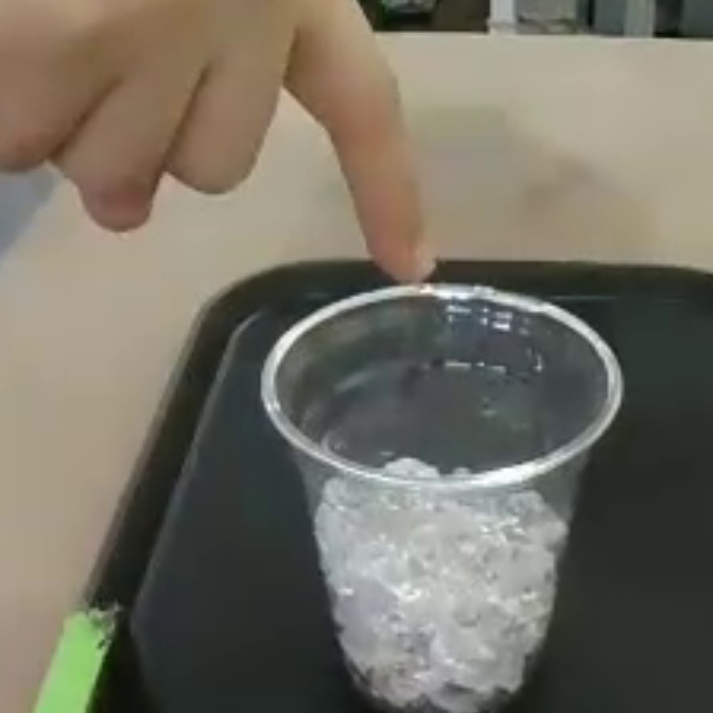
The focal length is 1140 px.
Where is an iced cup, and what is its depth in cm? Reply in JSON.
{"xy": [440, 488], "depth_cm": 26.5}
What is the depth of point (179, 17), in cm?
21.0
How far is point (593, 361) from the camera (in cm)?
30.6
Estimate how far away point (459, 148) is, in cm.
69.5
